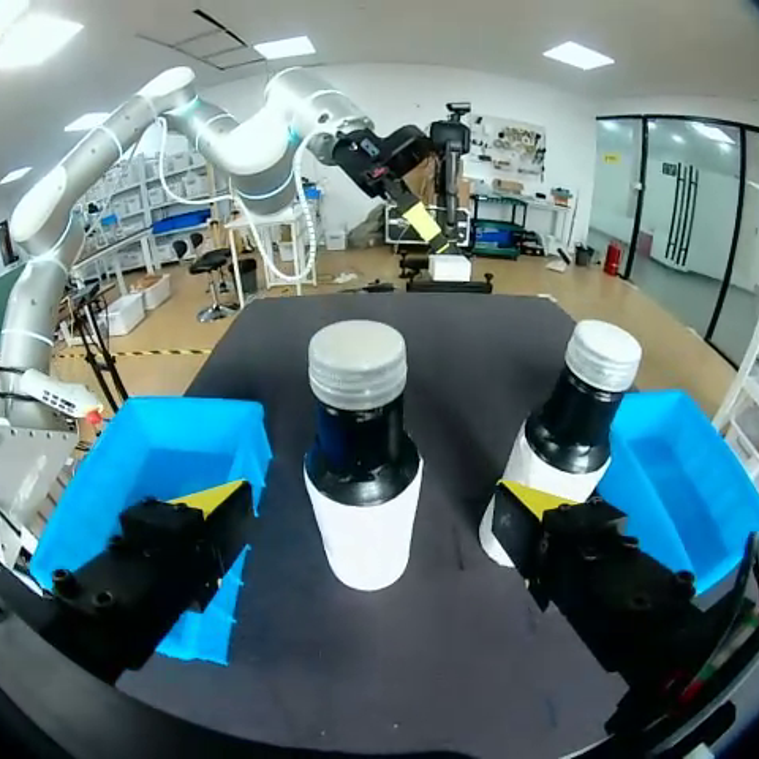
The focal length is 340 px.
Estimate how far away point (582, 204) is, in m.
3.947
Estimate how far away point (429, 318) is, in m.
0.597
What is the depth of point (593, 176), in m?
3.674
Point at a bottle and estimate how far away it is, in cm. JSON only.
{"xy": [362, 462], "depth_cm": 14.1}
